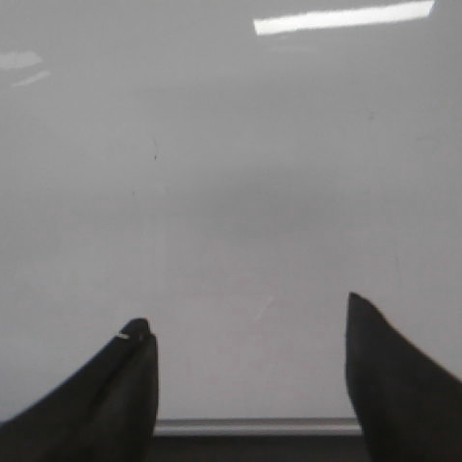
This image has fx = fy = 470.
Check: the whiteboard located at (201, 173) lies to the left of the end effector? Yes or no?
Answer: Yes.
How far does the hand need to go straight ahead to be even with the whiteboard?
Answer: 25.1cm.
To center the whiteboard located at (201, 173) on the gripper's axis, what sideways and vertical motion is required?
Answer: Left: 3.7cm, down: 2.2cm.
